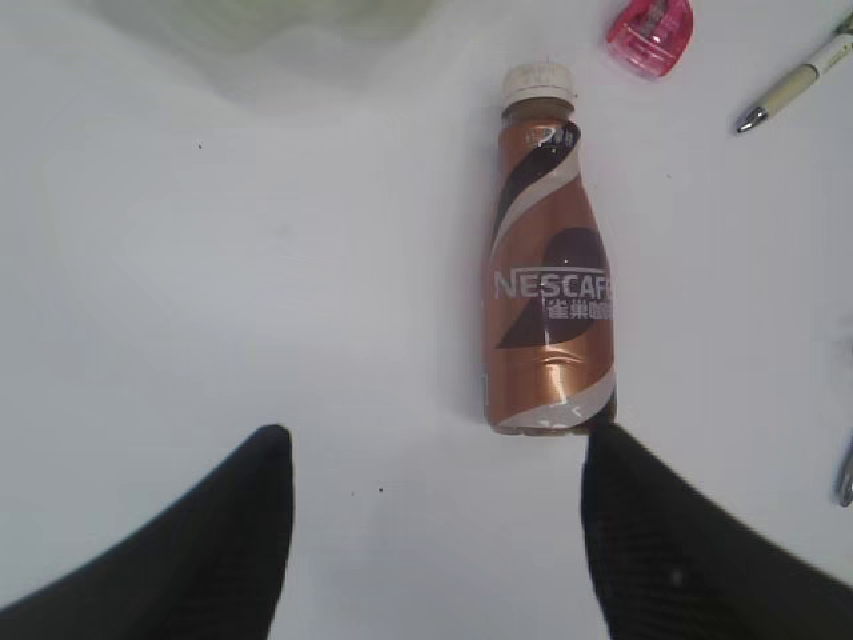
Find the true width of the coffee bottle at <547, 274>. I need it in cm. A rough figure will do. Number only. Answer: 5
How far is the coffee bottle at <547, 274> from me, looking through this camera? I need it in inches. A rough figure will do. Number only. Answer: 11
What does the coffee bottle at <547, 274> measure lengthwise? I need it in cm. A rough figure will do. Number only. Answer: 16
